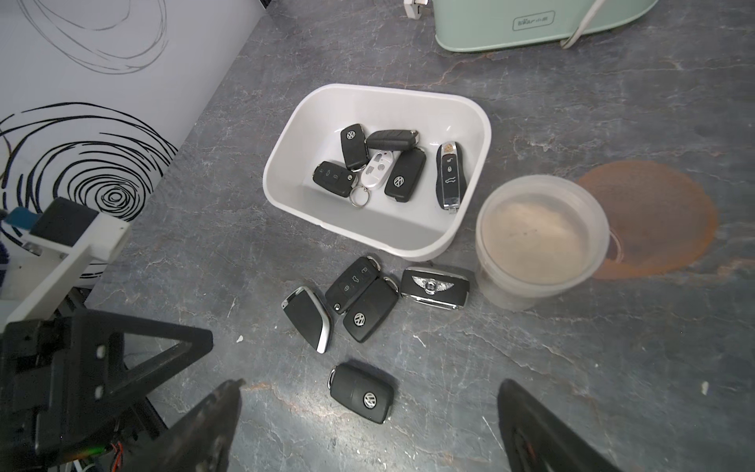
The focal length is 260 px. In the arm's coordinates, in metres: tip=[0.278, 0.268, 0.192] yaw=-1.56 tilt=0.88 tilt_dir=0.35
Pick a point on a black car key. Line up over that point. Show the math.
Black car key: at (360, 392)
Where the gripper would land: (442, 357)
Gap right in the image: about -0.078 m
Gap up in the image: about -0.030 m
Image right, in the arm's axes = (cos(yaw), sin(yaw)) = (cos(-1.56), sin(-1.56)) = (0.011, -1.000)
Image up, in the arm's axes = (-sin(yaw), cos(yaw)) = (1.000, 0.011)
Move = gap right * image right + gap up * image up = -0.078 * (0.011, -1.000) + (-0.030) * (1.000, 0.011) = (-0.031, 0.078) m
Goal = tip + move = (0.278, 0.268) + (-0.031, 0.078) = (0.247, 0.346) m
Length of the move = sqrt((-0.031)^2 + 0.078^2) = 0.084 m
Lined up to begin with (within 0.02 m)? 0.084 >= 0.02, so no
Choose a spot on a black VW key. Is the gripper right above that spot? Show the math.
Black VW key: at (350, 286)
Where the gripper would land: (442, 357)
Gap right in the image: about -0.093 m
Gap up in the image: about 0.067 m
Image right, in the arm's axes = (cos(yaw), sin(yaw)) = (cos(-1.56), sin(-1.56)) = (0.011, -1.000)
Image up, in the arm's axes = (-sin(yaw), cos(yaw)) = (1.000, 0.011)
Move = gap right * image right + gap up * image up = -0.093 * (0.011, -1.000) + 0.067 * (1.000, 0.011) = (0.066, 0.094) m
Goal = tip + move = (0.278, 0.268) + (0.066, 0.094) = (0.344, 0.362) m
Length of the move = sqrt(0.066^2 + 0.094^2) = 0.115 m
Lined up (within 0.02 m)? 0.115 >= 0.02, so no
